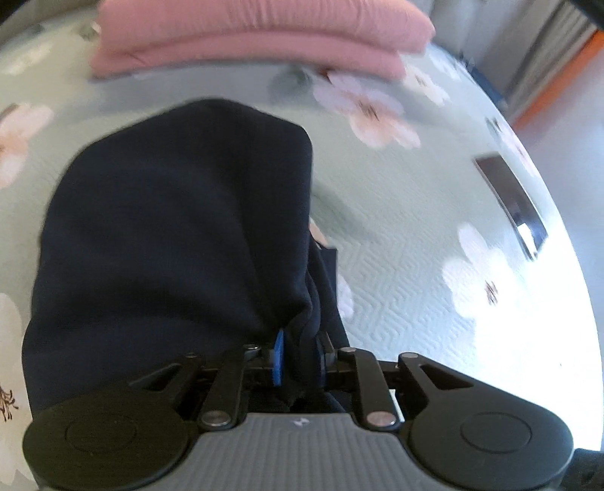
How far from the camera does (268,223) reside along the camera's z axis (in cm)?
17.0

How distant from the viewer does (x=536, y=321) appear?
38.2cm

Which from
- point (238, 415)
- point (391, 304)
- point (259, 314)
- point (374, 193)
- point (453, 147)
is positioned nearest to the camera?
point (238, 415)

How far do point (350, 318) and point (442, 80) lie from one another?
0.797m

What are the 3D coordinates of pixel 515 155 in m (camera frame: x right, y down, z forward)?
(0.613, -0.324, 0.608)

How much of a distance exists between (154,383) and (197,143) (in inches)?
6.40

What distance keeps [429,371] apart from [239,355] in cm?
6.6

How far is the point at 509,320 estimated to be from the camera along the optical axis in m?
0.357

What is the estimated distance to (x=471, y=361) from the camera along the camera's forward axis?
30.5 centimetres

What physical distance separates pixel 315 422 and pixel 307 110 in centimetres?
41.9

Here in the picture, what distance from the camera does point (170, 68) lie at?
1.148 feet

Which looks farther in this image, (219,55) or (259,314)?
(219,55)

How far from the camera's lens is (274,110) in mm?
363

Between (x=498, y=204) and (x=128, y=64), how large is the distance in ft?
2.332

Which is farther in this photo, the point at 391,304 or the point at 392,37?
the point at 392,37

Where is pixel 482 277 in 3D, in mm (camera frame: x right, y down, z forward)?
(267, 14, 364)

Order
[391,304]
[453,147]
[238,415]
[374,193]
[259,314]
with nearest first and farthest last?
[238,415], [259,314], [391,304], [374,193], [453,147]

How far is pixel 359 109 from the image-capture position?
422 millimetres

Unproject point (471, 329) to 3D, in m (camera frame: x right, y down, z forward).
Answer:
(0.221, 0.080, 0.322)

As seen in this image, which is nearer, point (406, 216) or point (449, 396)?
point (449, 396)

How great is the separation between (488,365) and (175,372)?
0.386 meters

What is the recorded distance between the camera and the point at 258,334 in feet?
0.513

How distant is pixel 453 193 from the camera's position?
1.350 feet
